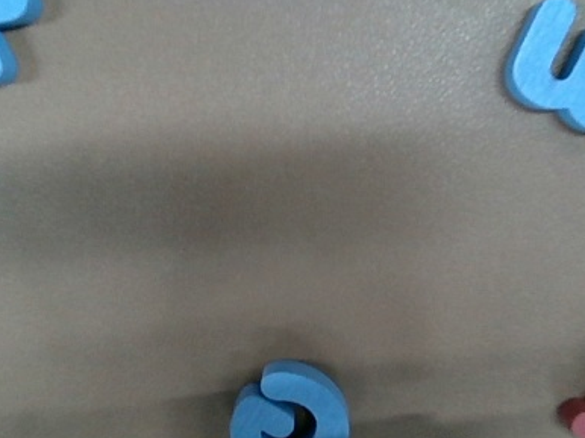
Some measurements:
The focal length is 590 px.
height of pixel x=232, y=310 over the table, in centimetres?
0.0 cm
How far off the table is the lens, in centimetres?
15.3 cm
